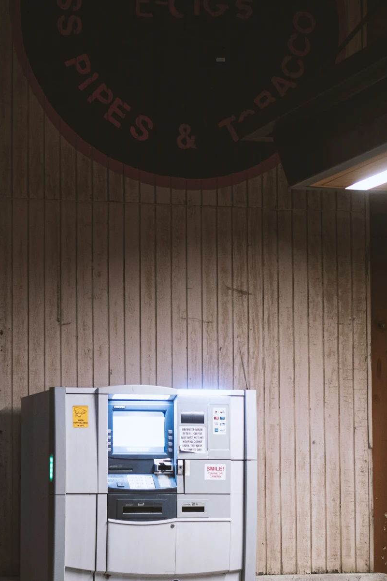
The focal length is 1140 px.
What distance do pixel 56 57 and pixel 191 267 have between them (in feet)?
6.20

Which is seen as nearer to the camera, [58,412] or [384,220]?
[58,412]

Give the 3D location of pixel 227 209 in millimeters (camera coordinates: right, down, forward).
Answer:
(266, -639, 9086)

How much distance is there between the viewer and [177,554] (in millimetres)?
7696

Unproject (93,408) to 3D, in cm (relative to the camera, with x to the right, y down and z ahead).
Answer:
(-67, 80, 766)

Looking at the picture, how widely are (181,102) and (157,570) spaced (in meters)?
3.67

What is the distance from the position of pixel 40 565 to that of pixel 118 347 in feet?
5.99

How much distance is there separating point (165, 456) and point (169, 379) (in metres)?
1.02

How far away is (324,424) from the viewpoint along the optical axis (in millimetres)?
9062

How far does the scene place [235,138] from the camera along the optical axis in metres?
9.11

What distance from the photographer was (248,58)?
9.27 meters

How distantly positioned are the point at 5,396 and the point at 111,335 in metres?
0.94

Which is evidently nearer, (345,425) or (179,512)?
(179,512)

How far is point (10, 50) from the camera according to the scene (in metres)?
8.73

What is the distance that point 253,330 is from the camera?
9.00 meters

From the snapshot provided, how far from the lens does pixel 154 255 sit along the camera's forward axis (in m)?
8.85

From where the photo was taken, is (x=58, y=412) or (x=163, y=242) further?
(x=163, y=242)

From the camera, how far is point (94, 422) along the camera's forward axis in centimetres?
763

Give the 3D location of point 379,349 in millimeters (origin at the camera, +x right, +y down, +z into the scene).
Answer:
(1557, 494, 9559)

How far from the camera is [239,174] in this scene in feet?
30.0

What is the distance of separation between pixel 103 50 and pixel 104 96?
14.3 inches
